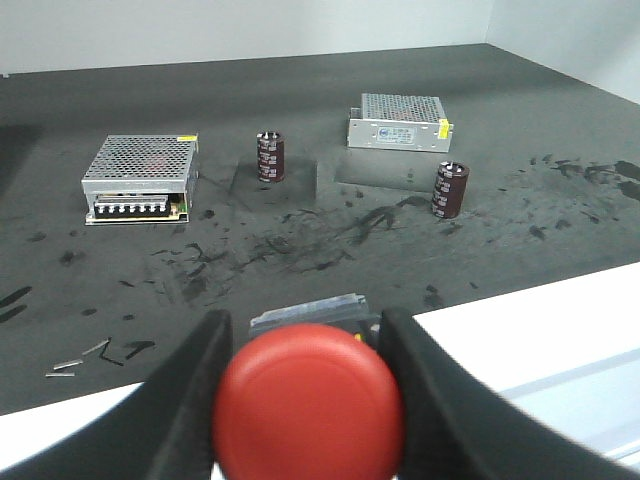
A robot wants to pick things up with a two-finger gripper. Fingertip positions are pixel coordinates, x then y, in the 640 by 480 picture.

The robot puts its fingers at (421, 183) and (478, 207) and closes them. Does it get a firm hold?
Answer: Yes

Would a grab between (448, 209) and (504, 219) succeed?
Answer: No

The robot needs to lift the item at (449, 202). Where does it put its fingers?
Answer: [[422, 190], [474, 200]]

